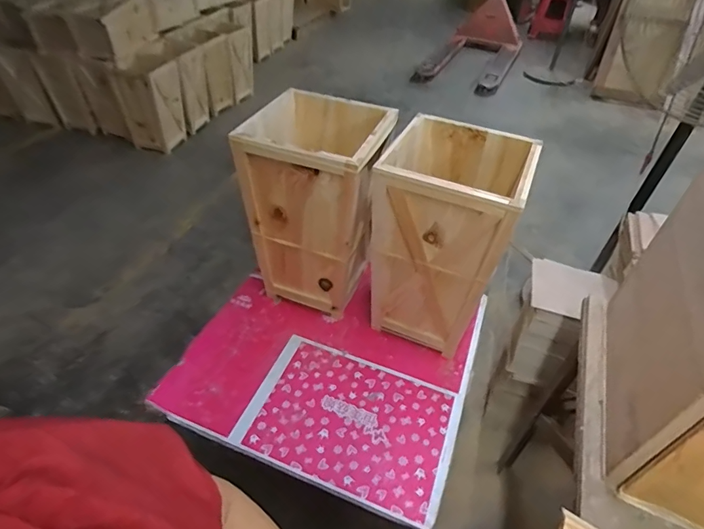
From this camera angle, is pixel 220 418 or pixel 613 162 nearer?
pixel 220 418

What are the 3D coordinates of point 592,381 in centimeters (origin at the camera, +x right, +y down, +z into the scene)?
(36.9, 18.0, 66.0)

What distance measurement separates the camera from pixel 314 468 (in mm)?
792

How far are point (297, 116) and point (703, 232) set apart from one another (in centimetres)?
73.8

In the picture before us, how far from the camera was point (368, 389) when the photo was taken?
2.997 ft

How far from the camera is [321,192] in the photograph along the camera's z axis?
813mm

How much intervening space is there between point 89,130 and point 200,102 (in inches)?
24.04

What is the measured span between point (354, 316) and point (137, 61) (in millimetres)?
1667

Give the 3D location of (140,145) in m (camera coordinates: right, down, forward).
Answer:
(-1.019, -0.574, 2.069)

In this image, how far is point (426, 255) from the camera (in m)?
0.815

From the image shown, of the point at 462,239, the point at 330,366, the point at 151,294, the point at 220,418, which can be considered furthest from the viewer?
the point at 151,294

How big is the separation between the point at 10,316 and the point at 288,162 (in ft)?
3.539

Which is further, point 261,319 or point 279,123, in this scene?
point 261,319

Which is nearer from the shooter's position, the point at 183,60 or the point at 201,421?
the point at 201,421

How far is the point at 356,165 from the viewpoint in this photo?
746 mm

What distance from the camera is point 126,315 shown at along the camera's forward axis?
145.6 cm

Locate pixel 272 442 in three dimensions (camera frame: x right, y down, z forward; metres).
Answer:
(-0.151, 0.338, 0.816)

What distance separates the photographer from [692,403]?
431 millimetres

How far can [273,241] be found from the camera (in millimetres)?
950

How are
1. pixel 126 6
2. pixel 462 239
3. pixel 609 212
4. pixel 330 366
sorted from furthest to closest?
pixel 609 212 → pixel 126 6 → pixel 330 366 → pixel 462 239

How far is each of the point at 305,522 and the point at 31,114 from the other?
5.826ft

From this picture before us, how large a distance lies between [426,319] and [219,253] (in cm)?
101.3

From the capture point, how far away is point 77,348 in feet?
4.139
